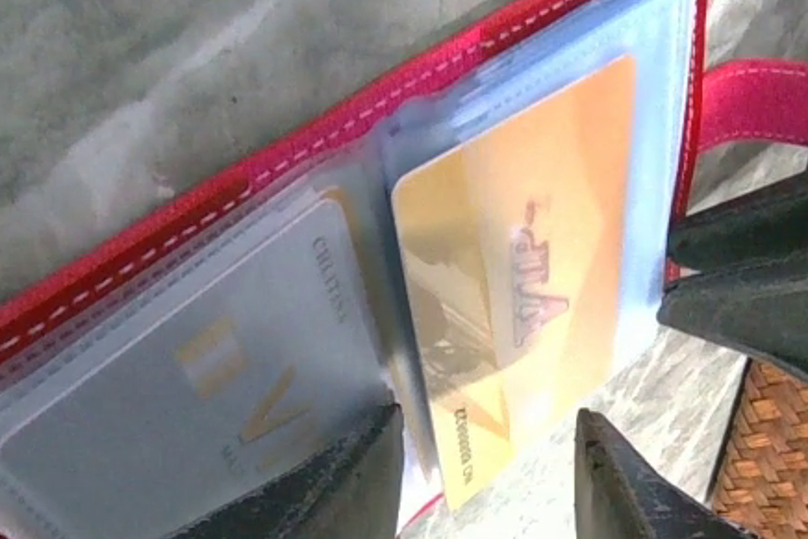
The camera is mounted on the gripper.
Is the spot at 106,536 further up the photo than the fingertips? No.
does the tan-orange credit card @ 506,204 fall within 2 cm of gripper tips No.
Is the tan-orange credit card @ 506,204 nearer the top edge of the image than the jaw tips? Yes.
